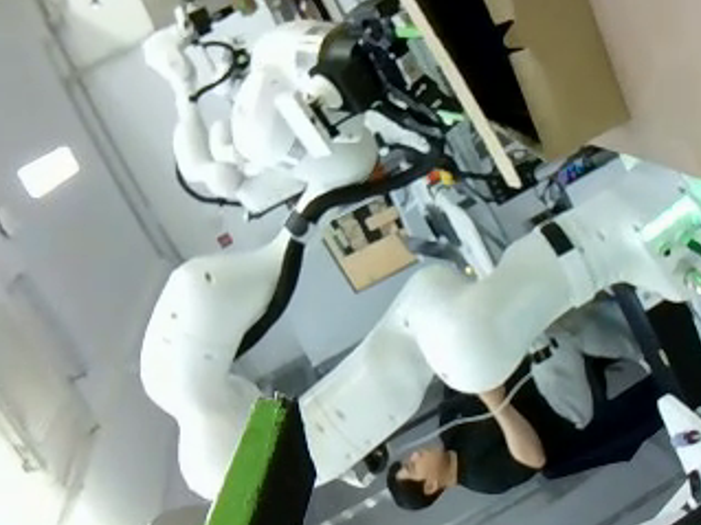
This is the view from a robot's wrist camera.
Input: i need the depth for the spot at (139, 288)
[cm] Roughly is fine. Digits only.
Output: 533
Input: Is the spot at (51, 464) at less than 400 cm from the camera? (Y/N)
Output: Y
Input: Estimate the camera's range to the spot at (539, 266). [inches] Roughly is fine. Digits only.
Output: 37
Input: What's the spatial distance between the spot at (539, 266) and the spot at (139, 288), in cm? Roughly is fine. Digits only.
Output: 469
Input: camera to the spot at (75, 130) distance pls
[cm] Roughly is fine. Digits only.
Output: 558
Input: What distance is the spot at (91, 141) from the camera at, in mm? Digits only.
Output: 5849
